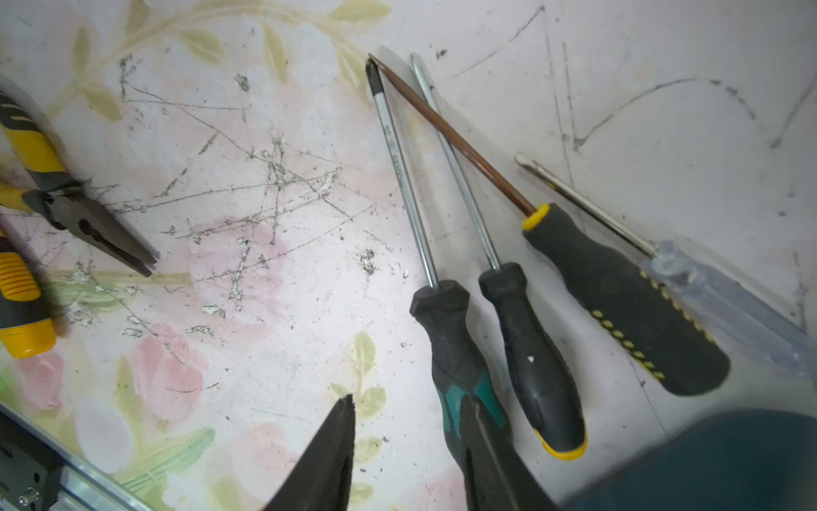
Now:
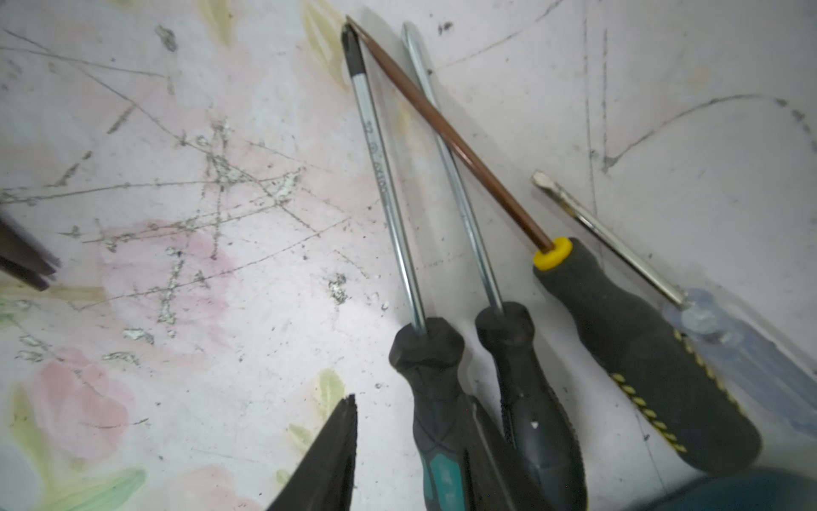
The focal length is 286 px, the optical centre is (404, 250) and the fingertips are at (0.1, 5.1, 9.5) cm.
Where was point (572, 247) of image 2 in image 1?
[550, 209]
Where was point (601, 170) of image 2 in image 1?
[572, 149]
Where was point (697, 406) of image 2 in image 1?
[666, 334]
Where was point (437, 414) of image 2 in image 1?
[449, 352]
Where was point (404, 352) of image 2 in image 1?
[420, 300]
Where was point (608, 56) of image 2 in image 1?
[568, 61]
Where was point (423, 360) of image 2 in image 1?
[435, 303]
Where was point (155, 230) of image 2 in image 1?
[229, 224]
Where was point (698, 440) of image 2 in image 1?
[671, 364]
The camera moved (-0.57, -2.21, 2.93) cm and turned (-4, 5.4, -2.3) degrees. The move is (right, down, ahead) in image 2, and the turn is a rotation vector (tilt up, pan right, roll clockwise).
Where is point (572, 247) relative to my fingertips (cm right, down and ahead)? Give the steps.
In image 1: (550, 209)
Lens distortion: small
With the camera's turn undone = (550, 209) rotated by (4, -5.4, 2.3) degrees = (521, 196)
Shift in x = 521 − 572 = -51 px
Pixels from centre = 521 − 404 = 117 px
Depth = (focal length × move right − pixels from centre × move ahead) / shift = (286 × (-0.57) − 117 × 2.93) / (-51) = (-163.02 − 342.81) / (-51) = -505.83 / (-51) = 9.9 cm
Right of the camera = (x − centre x) × depth / focal length = (572 − 404) × 9.9 / 286 = 5.8 cm
Down from the camera = (y − centre y) × depth / focal length = (247 − 250) × 9.9 / 286 = -0.1 cm
Offset = (right, down, depth) − fingertips = (5.8, -0.1, 9.9) − (0.1, 5.1, 9.5) = (5.7, -5.2, 0.4) cm
Is that point where the fingertips would close? no
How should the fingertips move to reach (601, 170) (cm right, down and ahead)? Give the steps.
In image 1: (572, 149)
Lens distortion: small
With the camera's turn undone = (572, 149) rotated by (4, -5.4, 2.3) degrees = (545, 138)
Shift in x = 545 − 601 = -56 px
Pixels from centre = 545 − 404 = 141 px
Depth = (focal length × move right − pixels from centre × move ahead) / shift = (286 × (-0.57) − 141 × 2.93) / (-56) = (-163.02 − 413.13) / (-56) = -576.15 / (-56) = 10.3 cm
Right of the camera ≈ 7.1 cm
Down from the camera ≈ -2.7 cm
Offset = (right, down, depth) − fingertips = (7.1, -2.7, 10.3) − (0.1, 5.1, 9.5) = (7.0, -7.8, 0.8) cm
Is that point where the fingertips would close? no
